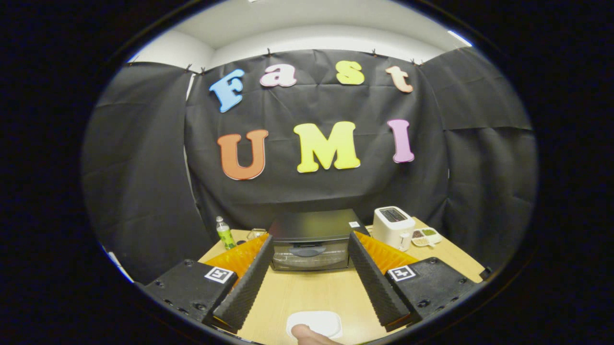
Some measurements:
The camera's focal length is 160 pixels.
[request] Could you check which is nearer to the camera, pixel (234, 125) or the square black-and-white marker at (219, 274)?
[reply] the square black-and-white marker at (219, 274)
[request] Would you say the dark curved handle at (307, 250) or pixel (384, 251) is farther from the camera?
[reply] the dark curved handle at (307, 250)
[request] Guess how far the desk at (312, 292) is from the lens.
[reply] 14.6 in
[request] At what distance from the camera does the small white sticker at (354, 224) appear?
[reply] 19.7 in
[request] Measure the straight-line distance from the desk at (312, 292) to the small divided white dish at (425, 236).
[reply] 22.3 in
[request] the depth at the white pop-up toaster at (393, 226)?
[reply] 19.1 in
[request] Pixel (253, 261) or pixel (210, 253): which one is nearer the camera?
[reply] pixel (253, 261)
